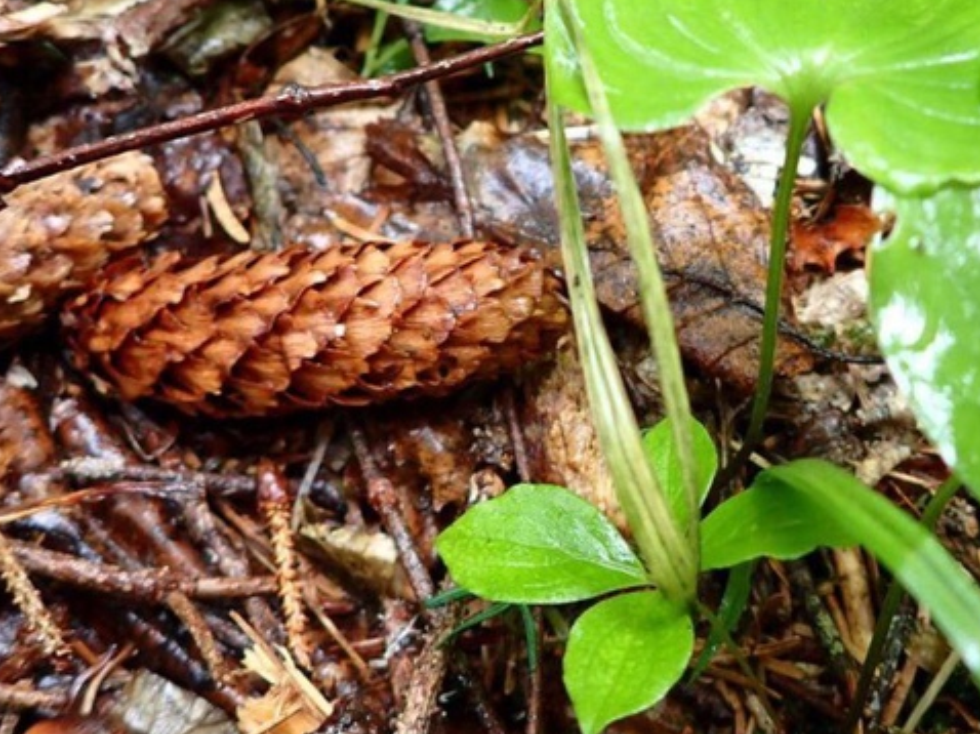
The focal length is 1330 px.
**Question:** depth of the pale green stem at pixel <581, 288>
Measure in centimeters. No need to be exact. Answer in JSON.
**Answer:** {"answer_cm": 23}

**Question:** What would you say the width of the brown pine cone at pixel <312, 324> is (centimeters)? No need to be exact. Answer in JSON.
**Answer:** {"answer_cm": 3}

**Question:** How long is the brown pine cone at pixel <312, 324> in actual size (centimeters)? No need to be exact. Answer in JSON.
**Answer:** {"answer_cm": 11}

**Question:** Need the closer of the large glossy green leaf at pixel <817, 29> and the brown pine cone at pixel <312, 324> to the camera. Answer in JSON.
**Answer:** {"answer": "large glossy green leaf"}

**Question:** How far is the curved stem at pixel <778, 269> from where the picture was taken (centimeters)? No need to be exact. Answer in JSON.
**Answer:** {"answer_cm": 24}

